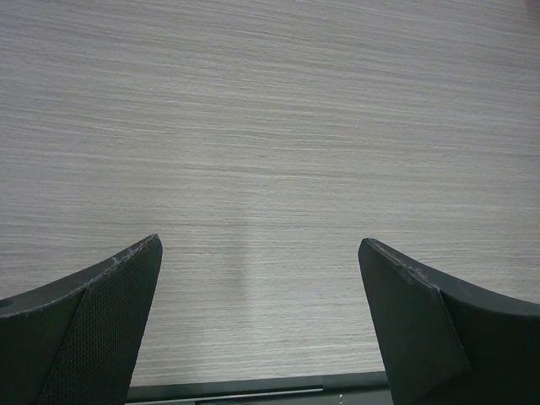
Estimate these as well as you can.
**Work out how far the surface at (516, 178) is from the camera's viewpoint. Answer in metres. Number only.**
0.475

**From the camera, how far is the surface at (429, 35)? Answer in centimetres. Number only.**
50.3

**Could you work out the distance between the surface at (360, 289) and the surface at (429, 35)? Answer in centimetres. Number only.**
40.2

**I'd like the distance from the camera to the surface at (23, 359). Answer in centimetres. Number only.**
6.4

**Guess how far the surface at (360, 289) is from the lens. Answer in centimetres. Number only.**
38.8

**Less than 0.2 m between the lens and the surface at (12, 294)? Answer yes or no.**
no

